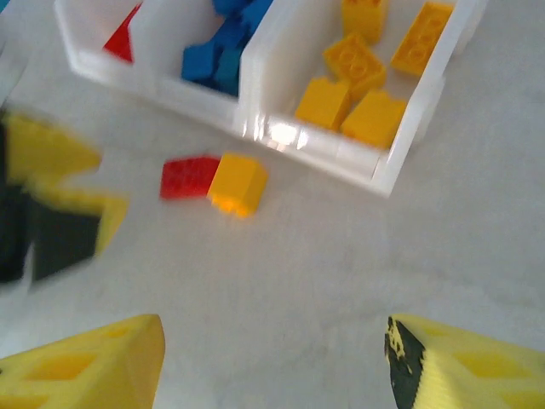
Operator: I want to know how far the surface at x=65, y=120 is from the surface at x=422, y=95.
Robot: The distance is about 15.2 inches.
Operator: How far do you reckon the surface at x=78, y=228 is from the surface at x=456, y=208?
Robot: About 9.8 inches, straight-line.
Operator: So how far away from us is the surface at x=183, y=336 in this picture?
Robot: Approximately 10.7 inches.
